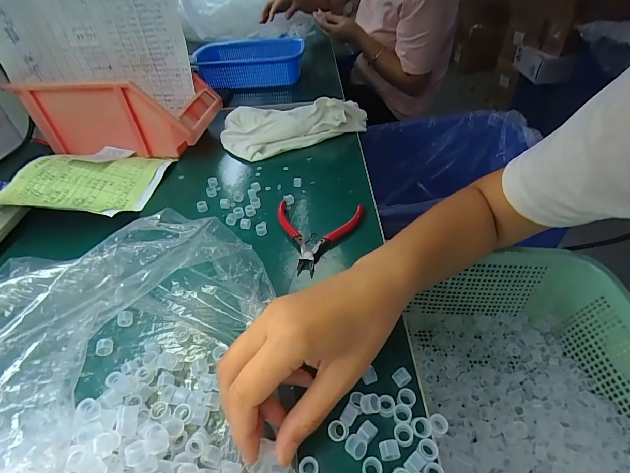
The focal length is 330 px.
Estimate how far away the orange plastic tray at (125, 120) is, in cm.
51.9
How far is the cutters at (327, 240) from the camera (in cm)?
36.0
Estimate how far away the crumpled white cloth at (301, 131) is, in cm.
56.4
